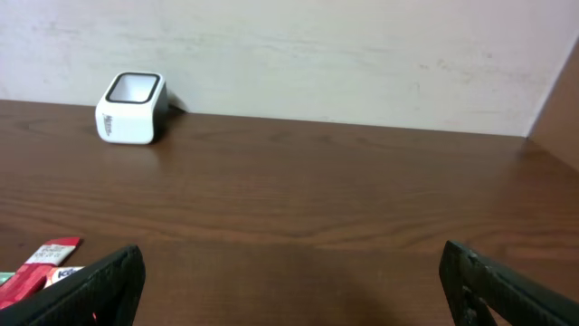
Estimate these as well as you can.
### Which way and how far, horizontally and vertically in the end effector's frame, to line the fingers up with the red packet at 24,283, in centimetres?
Shift 22.3 cm to the left and 12.5 cm down.

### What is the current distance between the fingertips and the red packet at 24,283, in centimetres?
27.7 cm, roughly.

